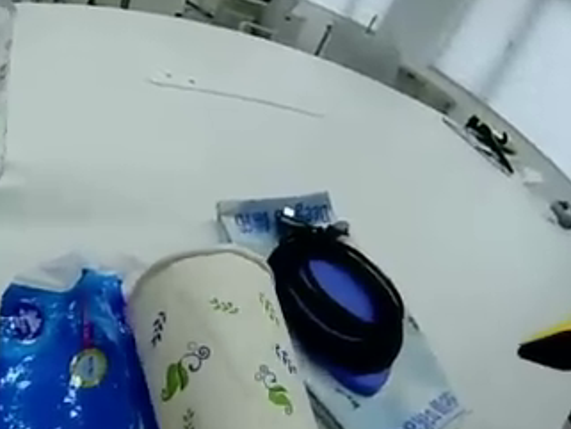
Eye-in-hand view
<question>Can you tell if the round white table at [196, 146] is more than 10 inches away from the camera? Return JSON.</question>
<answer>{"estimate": true}</answer>
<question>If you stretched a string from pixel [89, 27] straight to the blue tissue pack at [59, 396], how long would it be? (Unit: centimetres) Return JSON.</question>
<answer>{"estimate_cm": 71.1}</answer>
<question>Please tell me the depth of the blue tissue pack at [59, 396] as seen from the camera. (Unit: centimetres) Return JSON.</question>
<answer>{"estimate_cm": 12.3}</answer>
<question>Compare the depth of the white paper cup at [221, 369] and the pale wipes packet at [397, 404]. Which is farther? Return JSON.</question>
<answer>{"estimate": "pale wipes packet"}</answer>
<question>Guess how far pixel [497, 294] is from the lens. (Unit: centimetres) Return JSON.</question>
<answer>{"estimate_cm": 41.4}</answer>
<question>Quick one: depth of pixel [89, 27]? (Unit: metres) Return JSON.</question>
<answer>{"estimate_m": 0.599}</answer>
